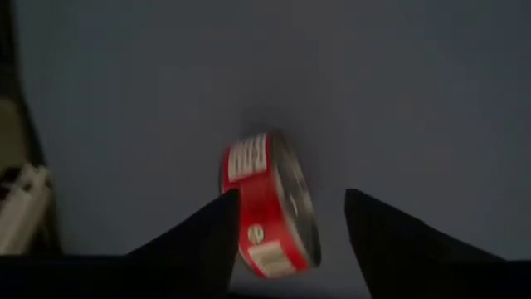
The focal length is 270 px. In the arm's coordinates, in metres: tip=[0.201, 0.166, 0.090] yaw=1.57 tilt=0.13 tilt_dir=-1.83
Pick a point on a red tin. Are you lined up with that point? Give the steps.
Red tin: at (267, 203)
Going straight down, the gripper lands at: (297, 136)
Offset right in the image ~ -0.011 m
Offset up in the image ~ -0.010 m
Image right, in the arm's axes = (cos(yaw), sin(yaw)) = (cos(1.57), sin(1.57)) = (0.001, 1.000)
Image up, in the arm's axes = (-sin(yaw), cos(yaw)) = (-1.000, 0.001)
Move = offset right * image right + offset up * image up = -0.011 * (0.001, 1.000) + (-0.010) * (-1.000, 0.001) = (0.010, -0.011) m
Goal = tip + move = (0.201, 0.166) + (0.010, -0.011) = (0.211, 0.155) m
Distance to move = sqrt(0.010**2 + (-0.011)**2) = 0.015 m
Lined up (within 0.02 m)? 0.015 < 0.02, so yes
